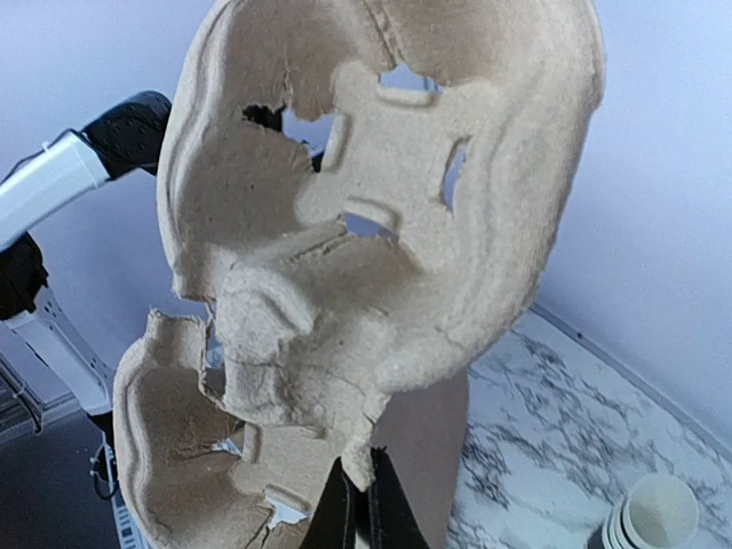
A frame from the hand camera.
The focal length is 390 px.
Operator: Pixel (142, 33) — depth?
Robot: 50.6 centimetres
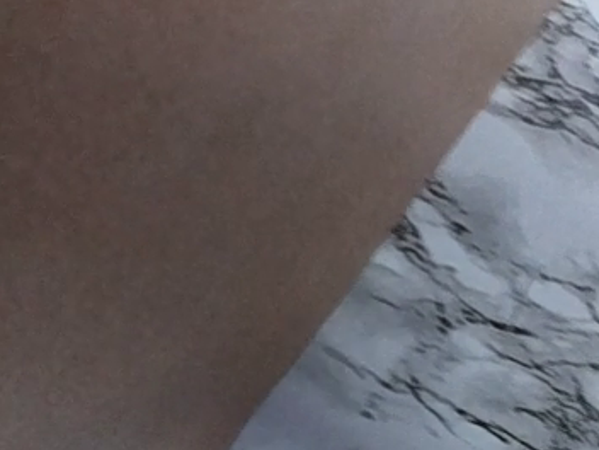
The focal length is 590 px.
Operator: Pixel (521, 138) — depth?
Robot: 17.7 centimetres
